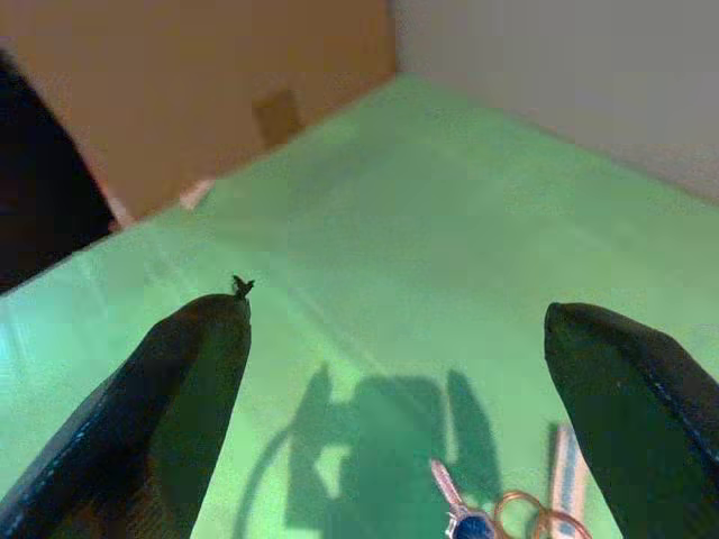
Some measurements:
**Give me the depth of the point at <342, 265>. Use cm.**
32.8 centimeters

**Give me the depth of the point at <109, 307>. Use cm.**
33.3 centimeters

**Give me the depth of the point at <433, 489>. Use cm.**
22.7 centimeters

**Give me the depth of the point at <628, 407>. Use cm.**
7.2 centimeters

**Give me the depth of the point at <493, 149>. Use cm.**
38.5 centimeters

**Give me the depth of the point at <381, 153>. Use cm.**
40.2 centimeters

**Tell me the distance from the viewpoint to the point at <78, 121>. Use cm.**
32.2 centimeters

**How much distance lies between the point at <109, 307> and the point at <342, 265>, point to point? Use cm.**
17.3 centimeters

